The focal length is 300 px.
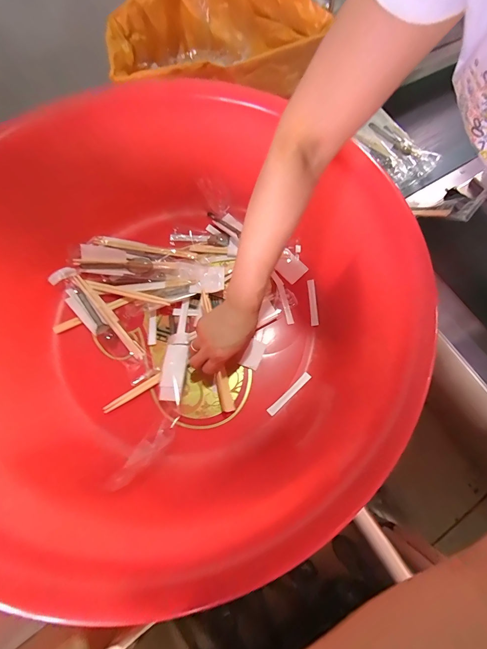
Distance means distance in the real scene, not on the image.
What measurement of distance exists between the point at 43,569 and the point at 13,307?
373 mm

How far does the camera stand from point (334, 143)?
0.300m

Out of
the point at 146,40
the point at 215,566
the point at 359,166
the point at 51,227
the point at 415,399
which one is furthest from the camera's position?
the point at 146,40

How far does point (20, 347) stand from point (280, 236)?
0.432 meters

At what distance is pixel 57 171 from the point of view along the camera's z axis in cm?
48.0

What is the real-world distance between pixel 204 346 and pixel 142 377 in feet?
0.411

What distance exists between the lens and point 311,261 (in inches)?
21.26

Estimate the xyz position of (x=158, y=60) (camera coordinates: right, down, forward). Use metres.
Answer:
(-0.223, -0.697, 0.746)

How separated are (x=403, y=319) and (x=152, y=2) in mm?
882

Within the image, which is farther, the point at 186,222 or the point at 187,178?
the point at 186,222

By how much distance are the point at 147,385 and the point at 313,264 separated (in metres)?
0.355

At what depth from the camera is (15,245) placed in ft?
1.604

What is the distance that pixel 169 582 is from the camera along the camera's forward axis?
25.8 centimetres

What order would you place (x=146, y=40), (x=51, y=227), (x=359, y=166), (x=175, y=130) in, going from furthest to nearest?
(x=146, y=40) > (x=51, y=227) > (x=175, y=130) > (x=359, y=166)

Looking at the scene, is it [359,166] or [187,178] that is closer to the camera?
[359,166]

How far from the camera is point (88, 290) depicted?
1.790 ft

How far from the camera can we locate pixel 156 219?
0.589 meters

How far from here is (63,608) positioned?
242mm

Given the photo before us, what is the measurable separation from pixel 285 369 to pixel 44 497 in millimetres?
345

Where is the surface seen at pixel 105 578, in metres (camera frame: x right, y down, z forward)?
(-0.111, 0.204, 0.262)

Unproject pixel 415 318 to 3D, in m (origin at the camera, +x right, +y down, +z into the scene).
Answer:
(0.200, -0.008, 0.332)

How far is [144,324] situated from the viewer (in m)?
0.529

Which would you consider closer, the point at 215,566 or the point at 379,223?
the point at 215,566
